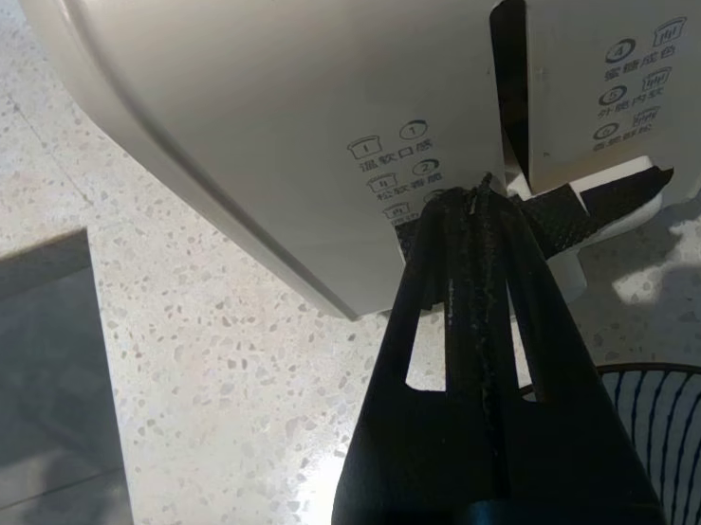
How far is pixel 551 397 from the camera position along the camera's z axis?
0.263 feet

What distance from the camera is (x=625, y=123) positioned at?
10.3cm

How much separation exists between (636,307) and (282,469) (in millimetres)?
140

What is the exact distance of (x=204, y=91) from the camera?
0.083 metres

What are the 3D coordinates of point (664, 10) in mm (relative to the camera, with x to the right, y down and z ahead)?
(44, -35, 80)

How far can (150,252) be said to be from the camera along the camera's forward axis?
0.849 ft

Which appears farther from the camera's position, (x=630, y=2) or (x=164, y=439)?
(x=164, y=439)

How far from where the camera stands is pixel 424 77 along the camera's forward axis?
8.4 centimetres

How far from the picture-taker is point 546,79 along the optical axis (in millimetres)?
88

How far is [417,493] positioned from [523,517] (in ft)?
0.042

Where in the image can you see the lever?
(635, 217)

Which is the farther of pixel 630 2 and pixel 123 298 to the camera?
pixel 123 298

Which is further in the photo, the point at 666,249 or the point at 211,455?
the point at 211,455

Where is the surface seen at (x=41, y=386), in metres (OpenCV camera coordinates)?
(-0.563, 0.226, 1.174)

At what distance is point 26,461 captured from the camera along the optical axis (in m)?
1.131

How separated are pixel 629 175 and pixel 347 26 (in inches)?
2.76

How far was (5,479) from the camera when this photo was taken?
112.3cm

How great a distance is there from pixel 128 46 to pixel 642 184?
0.309 feet
